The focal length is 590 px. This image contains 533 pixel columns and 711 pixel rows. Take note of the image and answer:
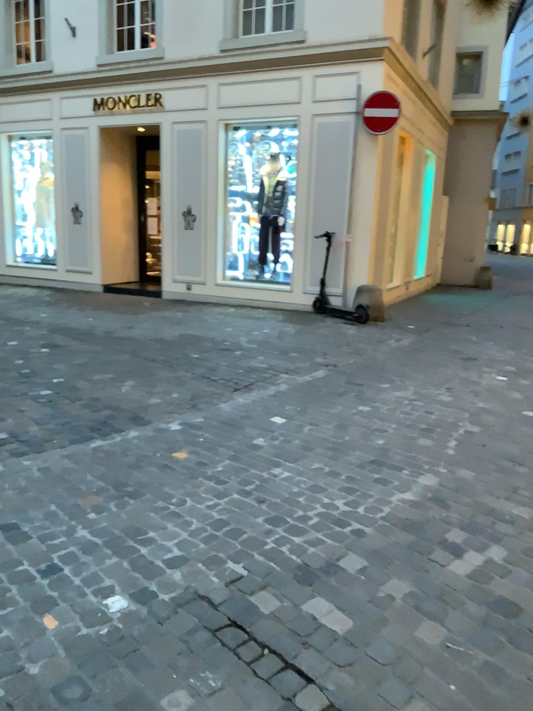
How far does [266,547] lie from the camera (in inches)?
95.3

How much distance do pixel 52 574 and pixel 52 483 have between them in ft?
2.87

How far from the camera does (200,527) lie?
2.57 m

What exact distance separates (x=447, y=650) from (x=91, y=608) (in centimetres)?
119

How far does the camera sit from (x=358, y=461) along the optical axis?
3350mm

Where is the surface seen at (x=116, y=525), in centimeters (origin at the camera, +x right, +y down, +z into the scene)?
(-65, 77, 258)

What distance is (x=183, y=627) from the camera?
6.37 ft

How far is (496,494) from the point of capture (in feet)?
9.71

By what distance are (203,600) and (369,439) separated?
1.88 m

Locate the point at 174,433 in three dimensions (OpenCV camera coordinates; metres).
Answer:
(-0.58, 0.55, 3.78)

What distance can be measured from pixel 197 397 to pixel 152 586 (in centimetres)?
247

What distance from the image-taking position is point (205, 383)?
16.3ft

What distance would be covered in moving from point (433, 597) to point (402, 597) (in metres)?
0.11

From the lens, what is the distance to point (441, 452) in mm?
3488

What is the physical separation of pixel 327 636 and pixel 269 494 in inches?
40.1

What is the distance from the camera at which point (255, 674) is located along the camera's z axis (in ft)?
5.75

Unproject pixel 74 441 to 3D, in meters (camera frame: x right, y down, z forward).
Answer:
(-1.16, 0.57, 3.60)

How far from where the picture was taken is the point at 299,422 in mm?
4035
